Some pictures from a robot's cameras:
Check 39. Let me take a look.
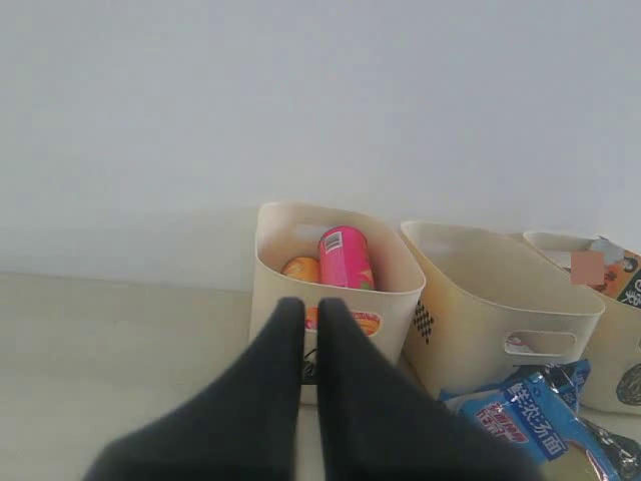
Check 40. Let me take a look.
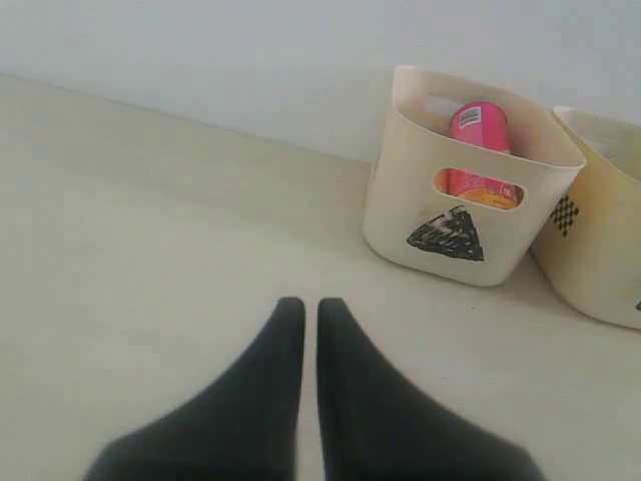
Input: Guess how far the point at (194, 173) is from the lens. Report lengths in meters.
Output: The depth is 0.554 m.
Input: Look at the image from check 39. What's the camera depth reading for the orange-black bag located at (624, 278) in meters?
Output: Roughly 0.684 m from the viewpoint.
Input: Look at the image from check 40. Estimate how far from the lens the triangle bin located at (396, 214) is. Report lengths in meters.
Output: About 0.462 m from the camera.
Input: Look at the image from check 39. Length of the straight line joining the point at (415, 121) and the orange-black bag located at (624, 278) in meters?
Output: Around 0.361 m, point to point.
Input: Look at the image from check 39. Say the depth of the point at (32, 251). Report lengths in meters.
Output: About 0.657 m.
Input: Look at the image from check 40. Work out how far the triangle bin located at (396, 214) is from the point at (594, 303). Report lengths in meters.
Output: Around 0.211 m, point to point.
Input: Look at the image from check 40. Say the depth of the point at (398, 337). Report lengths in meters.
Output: 0.401 m, roughly.
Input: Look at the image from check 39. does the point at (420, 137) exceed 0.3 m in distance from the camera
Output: Yep.
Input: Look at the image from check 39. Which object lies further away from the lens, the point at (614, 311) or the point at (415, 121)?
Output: The point at (415, 121) is further.
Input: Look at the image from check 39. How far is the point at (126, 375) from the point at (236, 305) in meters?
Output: ~0.197 m
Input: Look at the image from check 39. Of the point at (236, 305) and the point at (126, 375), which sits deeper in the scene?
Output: That would be the point at (236, 305).
